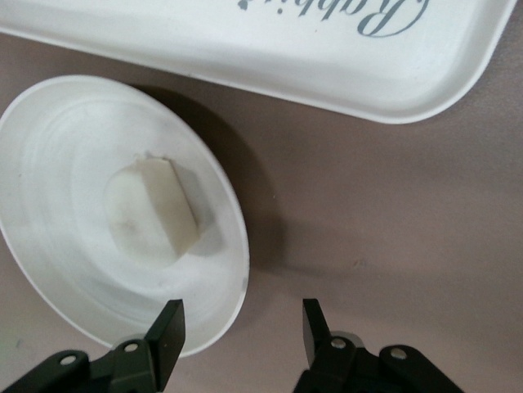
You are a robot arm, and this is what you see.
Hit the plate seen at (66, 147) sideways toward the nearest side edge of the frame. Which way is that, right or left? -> left
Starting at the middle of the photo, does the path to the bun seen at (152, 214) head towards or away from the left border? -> towards
